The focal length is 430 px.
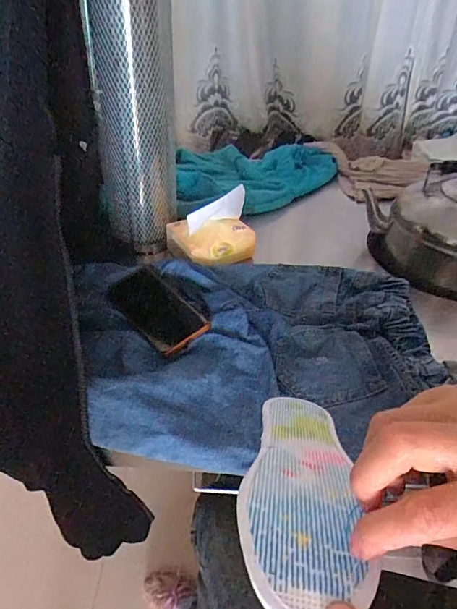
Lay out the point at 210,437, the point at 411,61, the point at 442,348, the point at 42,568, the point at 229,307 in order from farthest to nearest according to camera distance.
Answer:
the point at 411,61, the point at 42,568, the point at 442,348, the point at 229,307, the point at 210,437

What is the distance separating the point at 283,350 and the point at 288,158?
612 mm

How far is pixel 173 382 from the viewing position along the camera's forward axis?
50.1 centimetres

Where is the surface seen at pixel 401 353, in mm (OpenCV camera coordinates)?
(210, 59, 516)

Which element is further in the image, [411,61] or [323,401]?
[411,61]

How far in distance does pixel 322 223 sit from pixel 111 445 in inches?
24.22

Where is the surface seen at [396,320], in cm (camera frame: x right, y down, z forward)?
(21.9, 2.1, 55.5)

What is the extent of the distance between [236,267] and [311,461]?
16.37 inches

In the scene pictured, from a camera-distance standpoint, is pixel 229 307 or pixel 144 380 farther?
pixel 229 307

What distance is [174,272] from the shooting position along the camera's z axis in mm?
621

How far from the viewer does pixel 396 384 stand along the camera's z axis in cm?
48.5

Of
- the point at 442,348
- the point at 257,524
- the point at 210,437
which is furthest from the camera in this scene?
the point at 442,348

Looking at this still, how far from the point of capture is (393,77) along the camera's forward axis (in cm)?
148.5

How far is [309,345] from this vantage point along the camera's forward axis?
53.0 centimetres

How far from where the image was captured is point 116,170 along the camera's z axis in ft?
2.089

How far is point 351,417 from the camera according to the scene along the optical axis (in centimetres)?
47.2

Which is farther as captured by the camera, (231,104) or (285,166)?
(231,104)

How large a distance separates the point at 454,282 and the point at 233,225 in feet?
1.173

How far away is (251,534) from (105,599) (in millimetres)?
888

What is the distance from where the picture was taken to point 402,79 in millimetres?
1513

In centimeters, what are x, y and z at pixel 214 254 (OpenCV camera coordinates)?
(-2.2, -8.0, 67.9)

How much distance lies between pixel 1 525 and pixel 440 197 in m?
1.110

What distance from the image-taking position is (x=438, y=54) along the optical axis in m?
1.492
